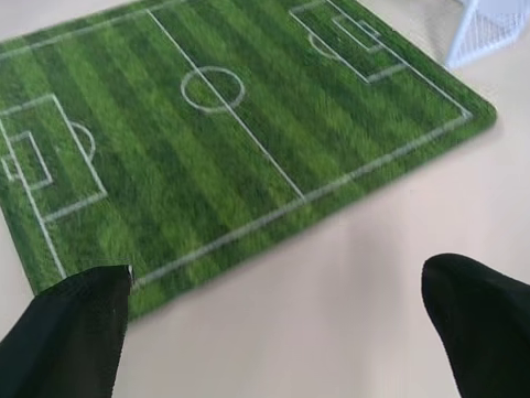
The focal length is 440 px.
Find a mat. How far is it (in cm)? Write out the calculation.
Location: (204, 121)
Endpoints: (0, 205), (420, 50)
Span in pixels = √((420 - 0)² + (205 - 50)²) = 448 px
Physical span ≈ 22.2 cm
Depth = focal length × physical span / span in pixels = 440 × 22.2 / 448 = 21.8 cm
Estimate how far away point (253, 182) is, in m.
0.188
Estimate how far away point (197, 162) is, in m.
0.193
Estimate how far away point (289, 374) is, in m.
0.145
